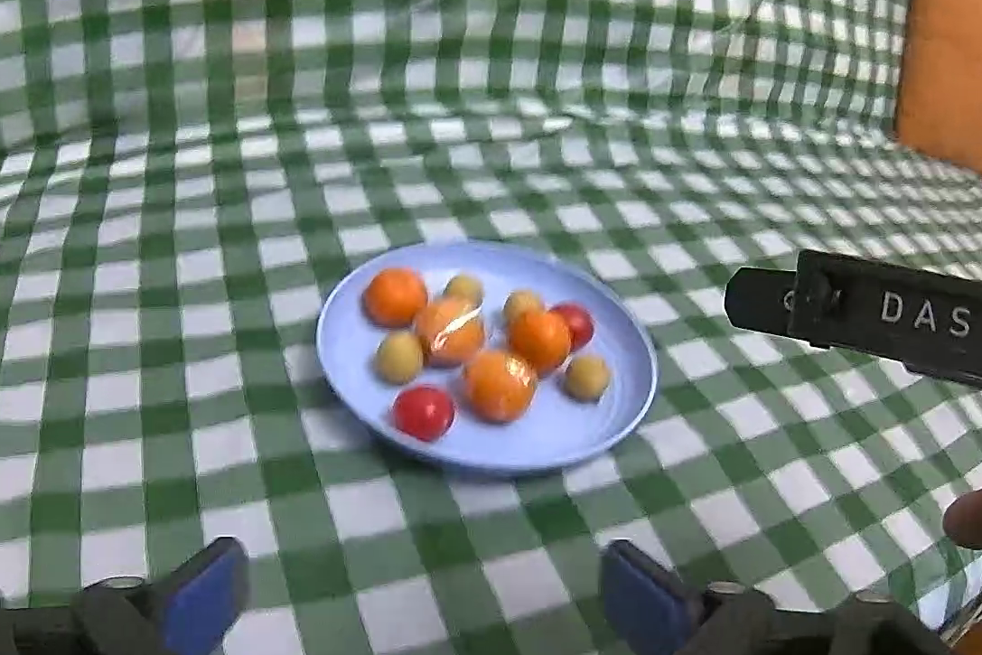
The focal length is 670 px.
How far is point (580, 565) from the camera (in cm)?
30.7
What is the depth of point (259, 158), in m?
0.57
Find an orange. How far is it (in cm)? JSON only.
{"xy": [392, 300], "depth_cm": 40.6}
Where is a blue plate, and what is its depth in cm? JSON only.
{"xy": [558, 430], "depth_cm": 36.9}
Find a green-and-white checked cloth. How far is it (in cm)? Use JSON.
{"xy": [207, 47], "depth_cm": 57.8}
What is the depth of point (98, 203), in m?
0.50
